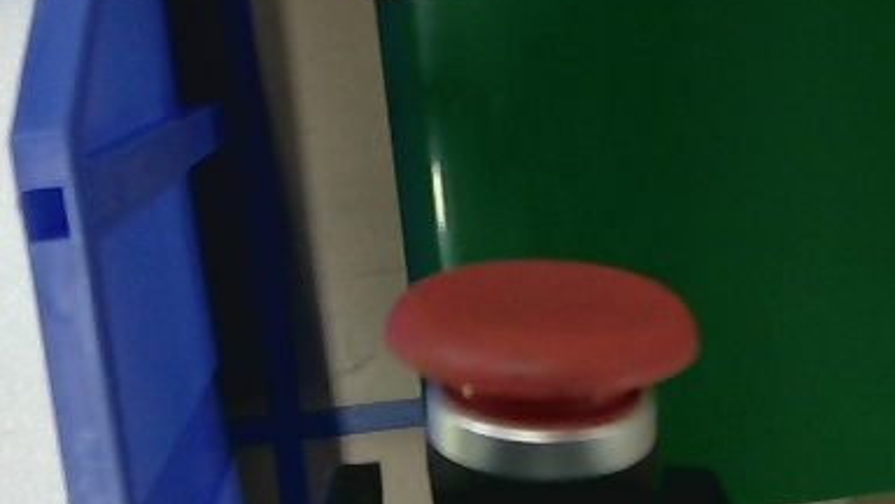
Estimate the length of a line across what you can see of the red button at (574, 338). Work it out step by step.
Actual span ≈ 3.8 cm
Endpoints: (387, 328), (697, 345)
Apparent span = √((697 - 387)² + (345 - 328)²) = 310 px
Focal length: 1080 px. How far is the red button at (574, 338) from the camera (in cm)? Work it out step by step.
Distance from the camera = focal length × actual span / apparent span = 1080 × 3.8 / 310 = 13.2 cm
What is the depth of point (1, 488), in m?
0.32
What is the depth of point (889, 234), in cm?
27.2
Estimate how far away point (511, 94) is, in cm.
26.2
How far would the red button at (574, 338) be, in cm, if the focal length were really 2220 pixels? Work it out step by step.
Distance from the camera = focal length × actual span / apparent span = 2220 × 3.8 / 310 = 27.2 cm
